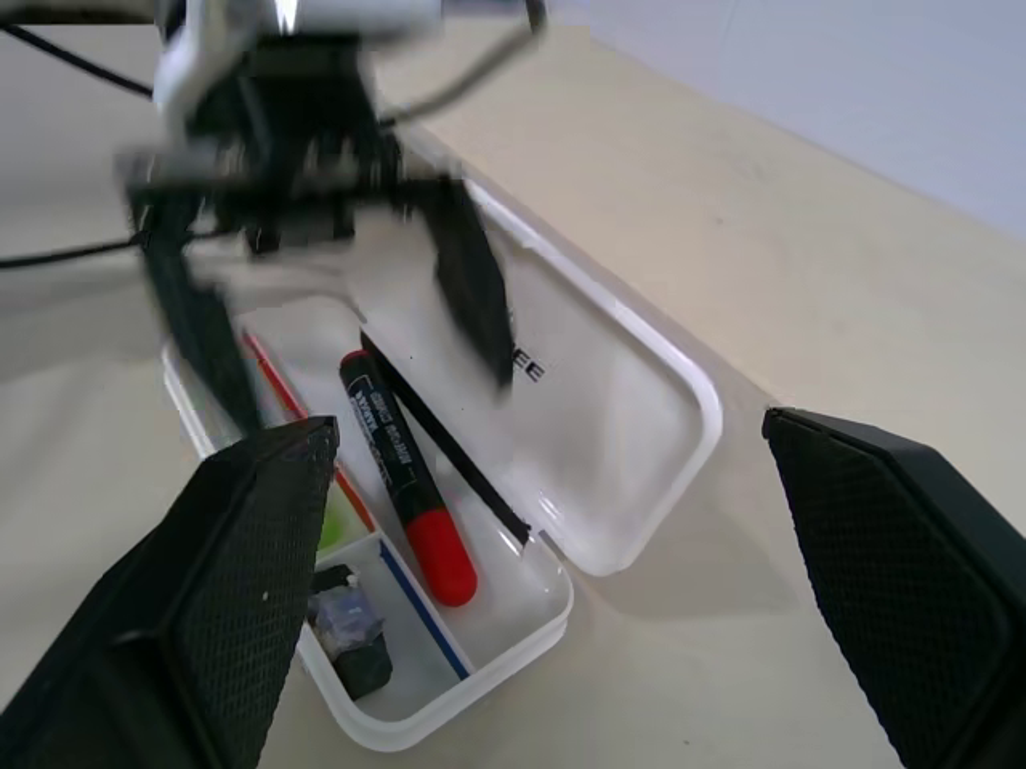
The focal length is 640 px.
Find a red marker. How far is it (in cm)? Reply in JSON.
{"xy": [404, 475], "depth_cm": 24.9}
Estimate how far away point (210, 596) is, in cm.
6.1
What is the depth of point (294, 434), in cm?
8.9
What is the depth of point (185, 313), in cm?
16.6
